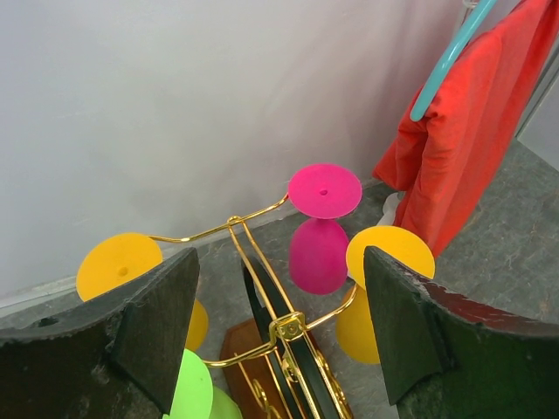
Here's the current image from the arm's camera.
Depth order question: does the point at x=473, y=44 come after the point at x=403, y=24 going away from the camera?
Nope

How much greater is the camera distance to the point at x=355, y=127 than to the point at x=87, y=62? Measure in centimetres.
21.6 cm, approximately.

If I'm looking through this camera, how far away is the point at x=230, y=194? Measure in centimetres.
I'd say 56.9 cm.

